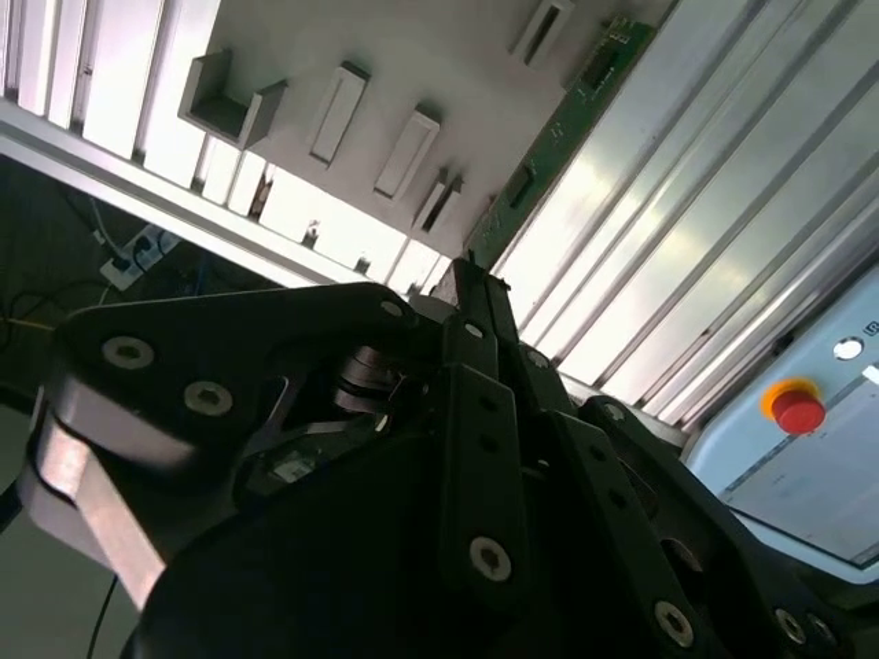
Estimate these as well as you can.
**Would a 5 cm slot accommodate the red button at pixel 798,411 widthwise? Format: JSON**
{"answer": true}

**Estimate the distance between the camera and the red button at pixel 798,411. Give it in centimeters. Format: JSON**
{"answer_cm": 35.3}

